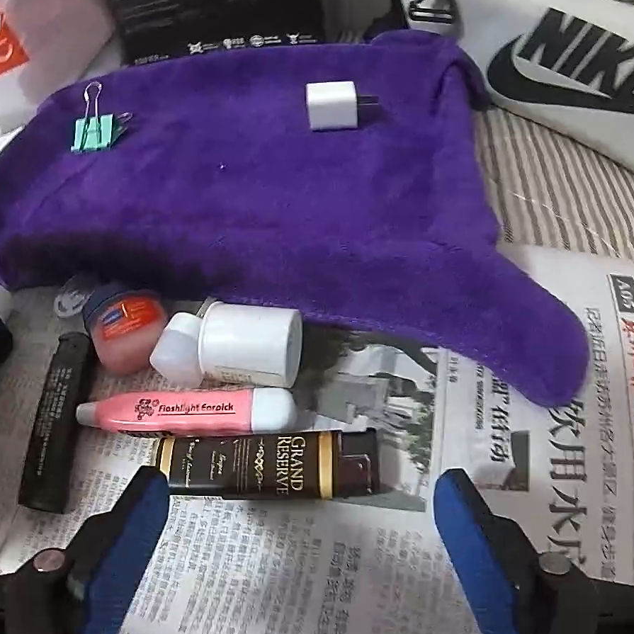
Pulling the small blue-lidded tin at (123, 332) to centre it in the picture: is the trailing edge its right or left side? left
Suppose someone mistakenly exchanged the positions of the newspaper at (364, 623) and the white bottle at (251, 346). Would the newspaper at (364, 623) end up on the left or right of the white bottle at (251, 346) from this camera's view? left
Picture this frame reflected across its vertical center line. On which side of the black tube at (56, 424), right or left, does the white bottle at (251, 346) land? left
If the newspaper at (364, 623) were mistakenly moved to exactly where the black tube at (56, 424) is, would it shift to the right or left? left
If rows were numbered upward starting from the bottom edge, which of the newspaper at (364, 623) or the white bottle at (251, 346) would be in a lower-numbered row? the newspaper
